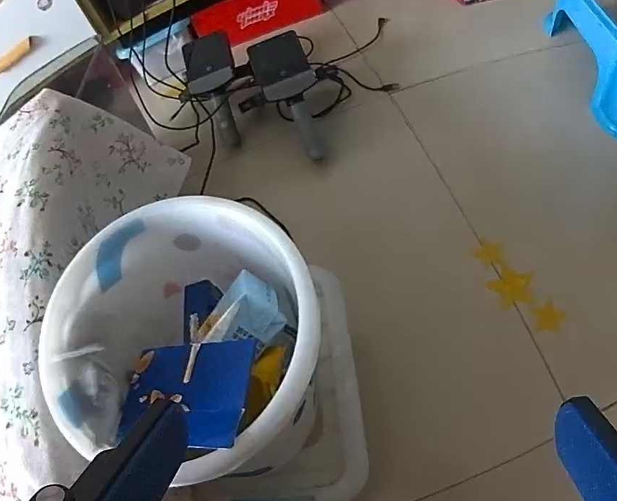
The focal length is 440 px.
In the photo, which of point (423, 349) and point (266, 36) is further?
point (266, 36)

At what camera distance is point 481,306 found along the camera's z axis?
0.513 meters

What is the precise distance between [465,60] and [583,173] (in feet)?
1.043

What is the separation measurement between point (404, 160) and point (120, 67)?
25.81 inches

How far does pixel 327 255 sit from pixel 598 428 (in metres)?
0.531

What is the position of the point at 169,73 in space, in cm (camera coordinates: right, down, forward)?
(-31.7, -39.2, 90.0)

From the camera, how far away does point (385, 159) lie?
0.661 meters

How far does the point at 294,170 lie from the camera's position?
2.287 ft

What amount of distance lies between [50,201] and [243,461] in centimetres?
28.9

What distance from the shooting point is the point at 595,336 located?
0.451 m

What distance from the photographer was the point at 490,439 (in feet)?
1.428

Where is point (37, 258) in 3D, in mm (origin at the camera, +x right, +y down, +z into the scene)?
(-221, 3, 311)

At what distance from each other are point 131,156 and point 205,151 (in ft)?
0.908

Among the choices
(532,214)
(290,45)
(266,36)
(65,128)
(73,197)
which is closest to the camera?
(73,197)

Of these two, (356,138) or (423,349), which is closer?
(423,349)

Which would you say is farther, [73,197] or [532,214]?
[532,214]

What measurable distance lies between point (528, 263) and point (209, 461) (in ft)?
1.541

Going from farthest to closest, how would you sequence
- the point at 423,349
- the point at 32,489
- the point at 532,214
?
the point at 532,214, the point at 423,349, the point at 32,489

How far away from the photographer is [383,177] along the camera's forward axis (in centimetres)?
64.6

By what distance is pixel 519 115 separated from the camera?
25.12 inches

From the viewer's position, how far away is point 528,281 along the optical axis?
0.510 meters

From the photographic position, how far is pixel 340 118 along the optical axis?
728mm

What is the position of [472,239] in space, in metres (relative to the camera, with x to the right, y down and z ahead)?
(0.217, -0.016, 0.559)
